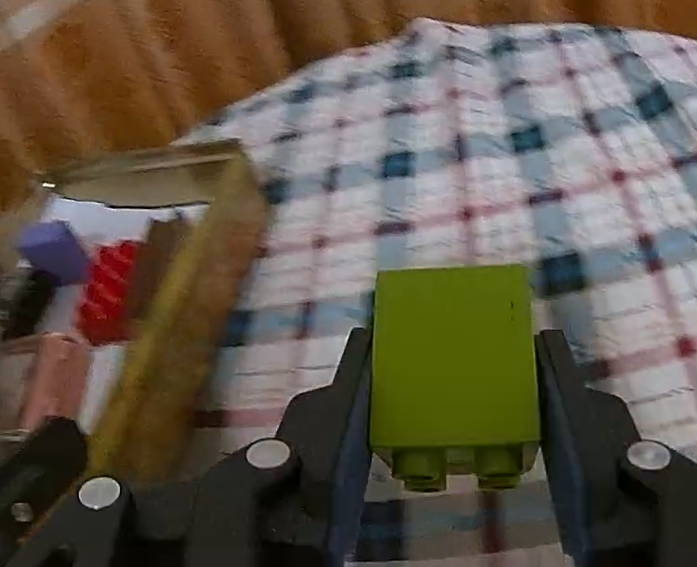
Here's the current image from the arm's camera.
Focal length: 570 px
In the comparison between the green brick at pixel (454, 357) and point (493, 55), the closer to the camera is the green brick at pixel (454, 357).
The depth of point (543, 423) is ten centimetres.
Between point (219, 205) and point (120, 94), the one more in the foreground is point (219, 205).
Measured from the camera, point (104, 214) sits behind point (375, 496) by eighteen centimetres.
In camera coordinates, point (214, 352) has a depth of twenty-eight centimetres.
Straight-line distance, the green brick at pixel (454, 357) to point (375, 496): twelve centimetres.
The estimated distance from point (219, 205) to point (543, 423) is twenty-two centimetres.
